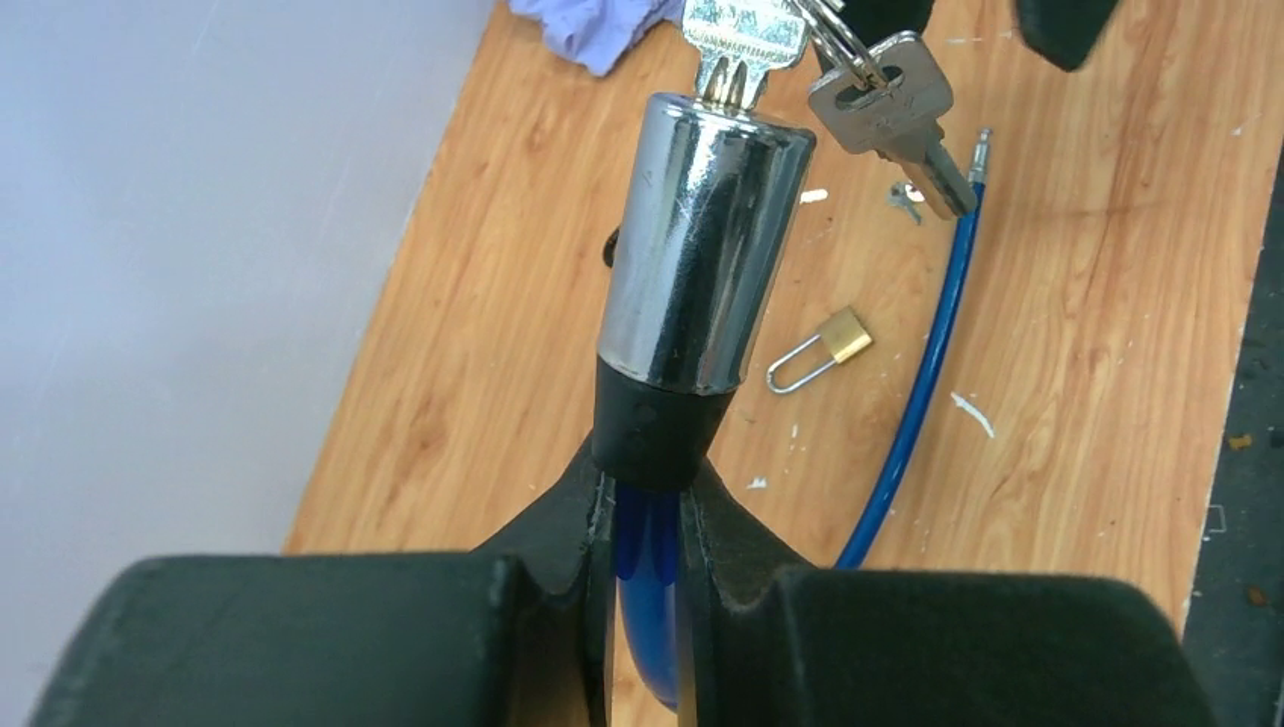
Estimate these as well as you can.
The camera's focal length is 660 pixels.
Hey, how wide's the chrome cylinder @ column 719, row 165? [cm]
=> 2.3 cm
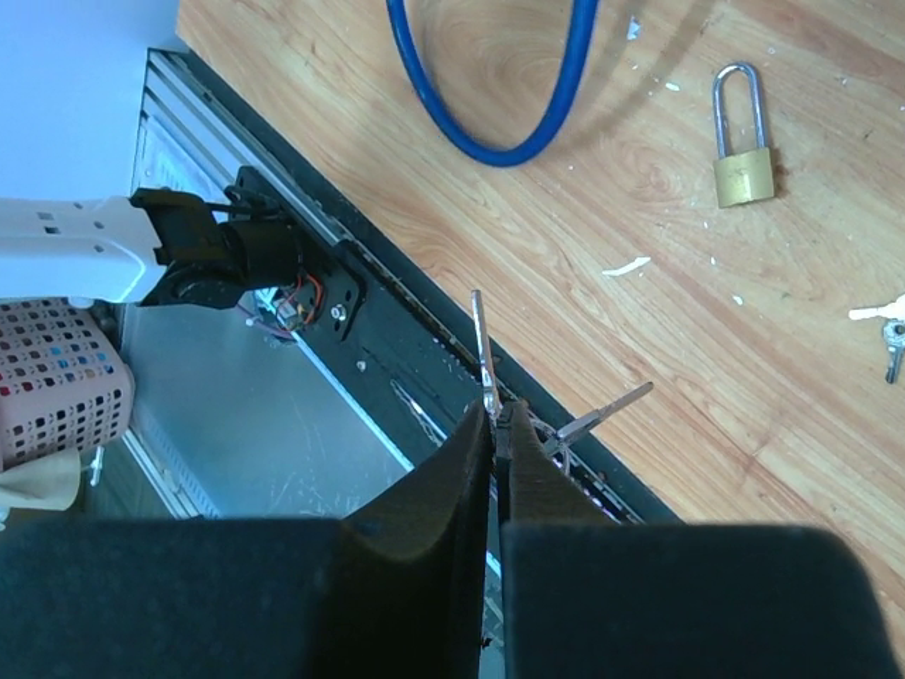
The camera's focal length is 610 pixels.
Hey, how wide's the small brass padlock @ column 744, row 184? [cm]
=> 2.5 cm
